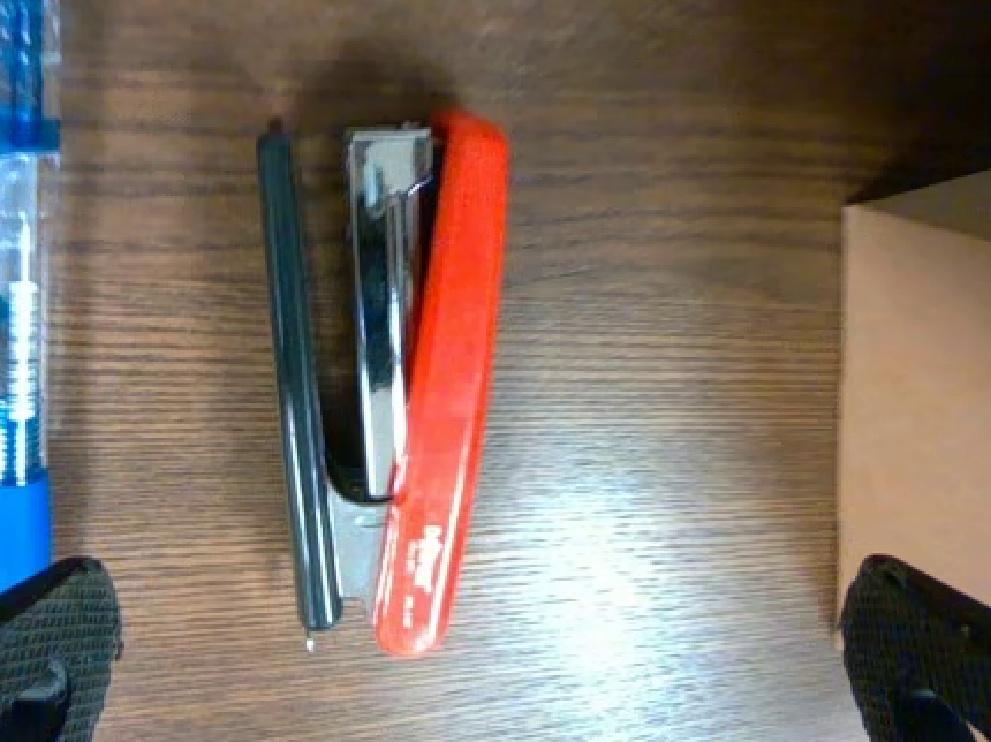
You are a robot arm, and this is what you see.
### How far does the TCP still need to travel forward to reach the level of the blue pen in inches?
That'd be 1.8 inches.

### how much sideways and how much vertical for the gripper to target the blue pen
Give it in inches.
That's 2.8 inches to the left and 2.4 inches up.

